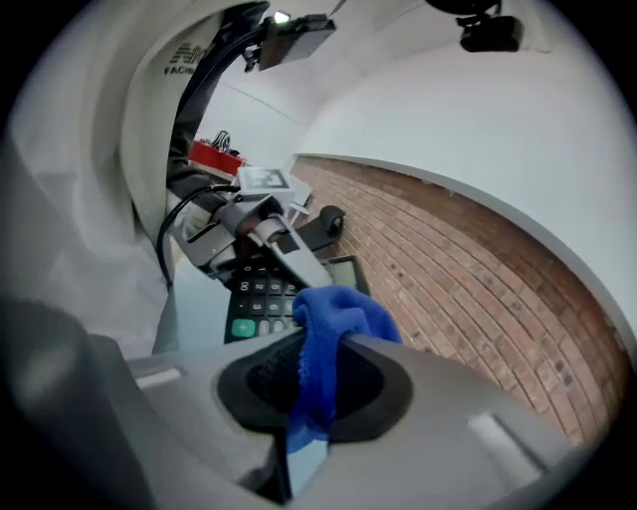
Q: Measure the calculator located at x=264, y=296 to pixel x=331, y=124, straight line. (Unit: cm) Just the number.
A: 250.8
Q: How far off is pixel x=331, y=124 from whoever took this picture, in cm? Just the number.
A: 174.5
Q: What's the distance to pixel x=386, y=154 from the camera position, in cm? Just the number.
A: 78.3
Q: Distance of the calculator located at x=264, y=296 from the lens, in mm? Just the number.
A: 135
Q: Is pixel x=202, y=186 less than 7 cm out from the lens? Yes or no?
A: no
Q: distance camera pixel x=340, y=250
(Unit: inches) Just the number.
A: 42.9
